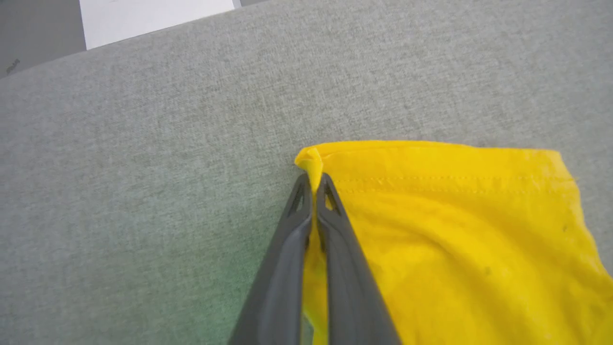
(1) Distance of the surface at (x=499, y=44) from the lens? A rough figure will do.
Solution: ~4 in
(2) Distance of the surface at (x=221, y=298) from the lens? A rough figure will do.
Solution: ~3 in
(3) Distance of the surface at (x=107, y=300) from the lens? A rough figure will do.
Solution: ~3 in
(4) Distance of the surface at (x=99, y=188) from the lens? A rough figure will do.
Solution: ~4 in
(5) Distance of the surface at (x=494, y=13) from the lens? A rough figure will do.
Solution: ~4 in
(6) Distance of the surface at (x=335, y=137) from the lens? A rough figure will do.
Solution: ~4 in
